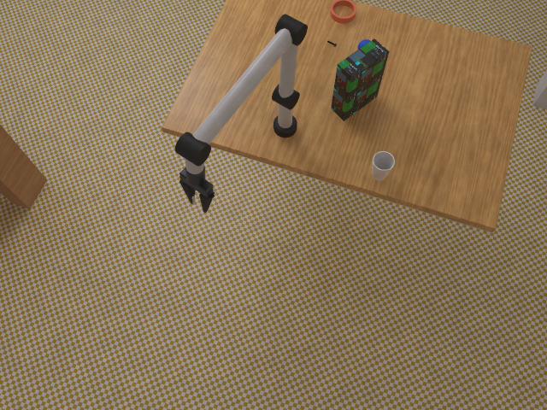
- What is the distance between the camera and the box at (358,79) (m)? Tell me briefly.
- Around 1.60 metres.
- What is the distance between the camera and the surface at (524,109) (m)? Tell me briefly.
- Around 2.88 metres.
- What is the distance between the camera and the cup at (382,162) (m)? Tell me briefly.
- Around 1.67 metres.
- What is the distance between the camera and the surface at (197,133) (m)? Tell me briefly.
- Around 1.26 metres.
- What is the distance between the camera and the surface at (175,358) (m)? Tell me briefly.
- Around 2.38 metres.
